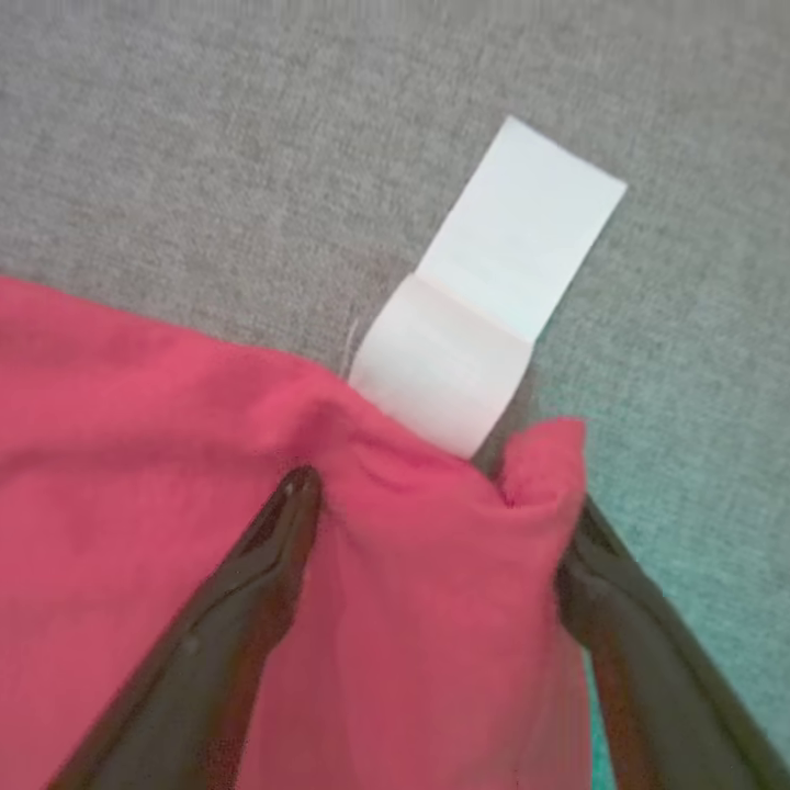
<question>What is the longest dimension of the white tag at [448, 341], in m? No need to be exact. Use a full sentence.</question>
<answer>The object referred to as the white tag at [448, 341] is roughly 0.06 m long.</answer>
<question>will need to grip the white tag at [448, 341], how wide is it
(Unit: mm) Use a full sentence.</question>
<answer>A grasp on the white tag at [448, 341] requires a jaw opening of about 26 mm.</answer>
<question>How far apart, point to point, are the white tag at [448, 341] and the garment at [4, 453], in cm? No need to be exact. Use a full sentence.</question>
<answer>distance from the white tag at [448, 341] to the garment at [4, 453] is roughly 9 cm</answer>
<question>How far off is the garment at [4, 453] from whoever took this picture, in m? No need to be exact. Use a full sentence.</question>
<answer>From the lens, the garment at [4, 453] is about 0.10 m away.</answer>
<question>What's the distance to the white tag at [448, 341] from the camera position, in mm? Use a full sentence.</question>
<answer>The z-distance from the camera to the white tag at [448, 341] is 97 mm.</answer>
